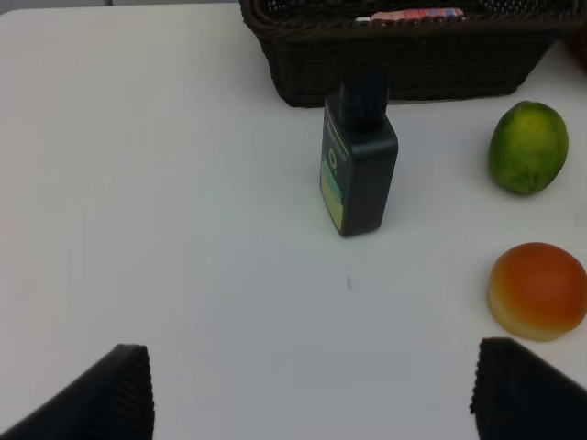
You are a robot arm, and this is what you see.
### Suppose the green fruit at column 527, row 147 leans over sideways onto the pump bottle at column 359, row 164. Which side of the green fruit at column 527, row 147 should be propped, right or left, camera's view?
Left.

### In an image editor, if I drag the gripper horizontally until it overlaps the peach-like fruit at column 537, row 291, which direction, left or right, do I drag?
Right.

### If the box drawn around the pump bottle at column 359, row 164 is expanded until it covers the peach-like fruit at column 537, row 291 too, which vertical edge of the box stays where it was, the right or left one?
Left.

